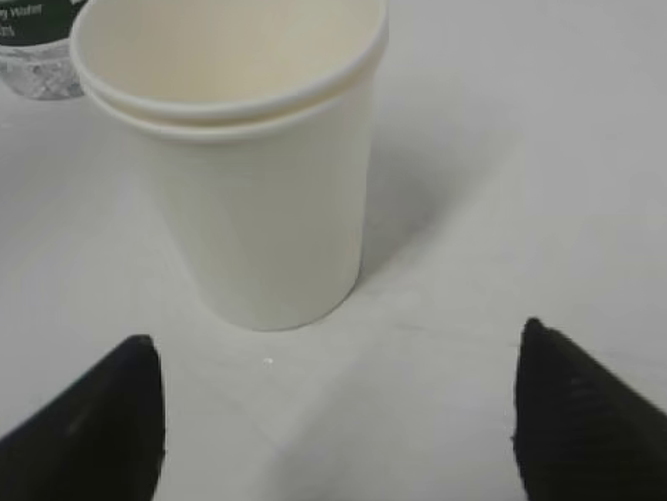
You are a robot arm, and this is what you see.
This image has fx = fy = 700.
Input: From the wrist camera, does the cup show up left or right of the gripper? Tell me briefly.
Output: The cup is positioned to the gripper's left.
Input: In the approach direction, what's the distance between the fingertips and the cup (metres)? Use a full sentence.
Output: The remaining forward travel before the fingers are even with the cup is 0.042 m.
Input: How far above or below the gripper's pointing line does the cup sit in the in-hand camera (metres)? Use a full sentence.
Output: In the gripper's frame, the cup sits relative to its pointing line, up or down, at 0.028 m up.
